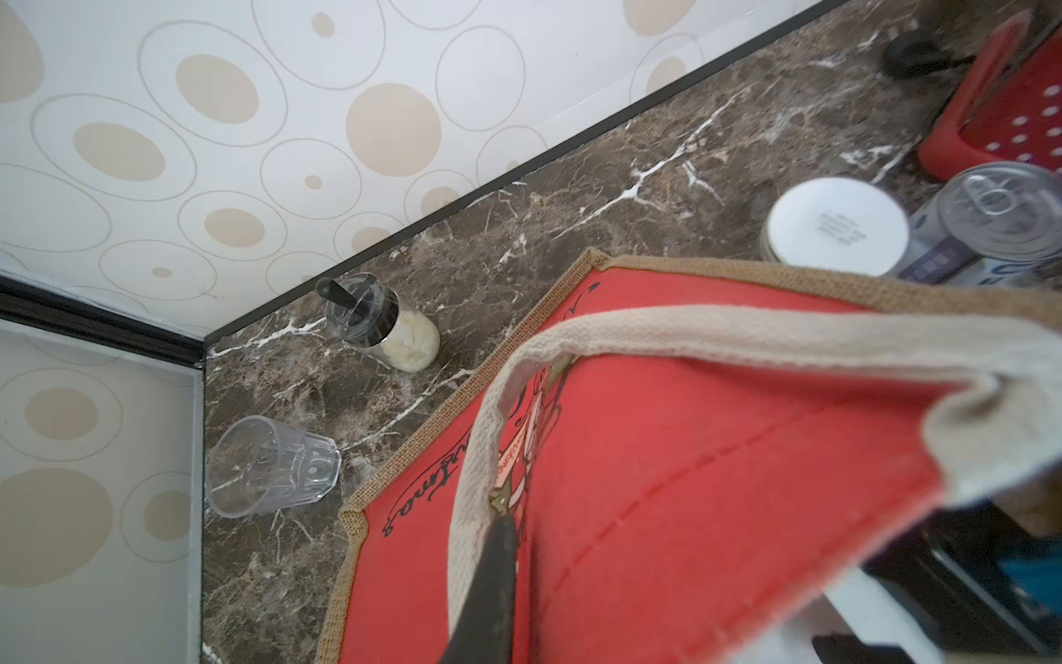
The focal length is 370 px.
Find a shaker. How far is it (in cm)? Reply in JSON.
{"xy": [370, 316], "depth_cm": 33.0}
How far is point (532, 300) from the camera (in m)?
0.42
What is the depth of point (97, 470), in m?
0.42
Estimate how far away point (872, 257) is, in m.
0.25
